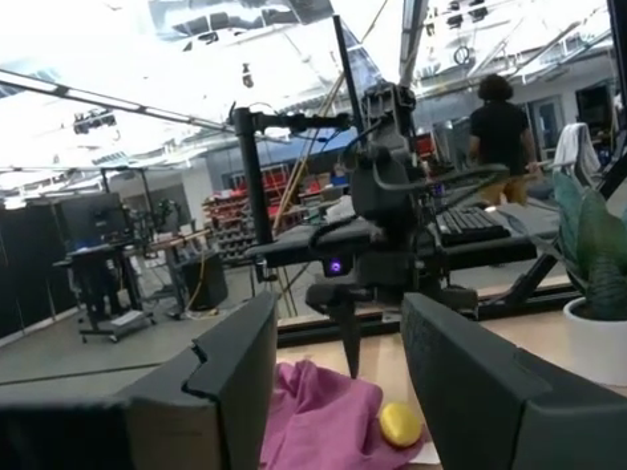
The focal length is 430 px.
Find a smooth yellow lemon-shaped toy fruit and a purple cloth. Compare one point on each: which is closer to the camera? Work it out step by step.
Smooth yellow lemon-shaped toy fruit: pixel (399, 421), depth ≈ 41.7 cm
Purple cloth: pixel (322, 430), depth ≈ 46.4 cm
Comparison: 41.7 < 46.4
Closer to the camera: smooth yellow lemon-shaped toy fruit
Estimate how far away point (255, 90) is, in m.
4.666
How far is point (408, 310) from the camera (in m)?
0.099
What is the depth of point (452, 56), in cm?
449.8
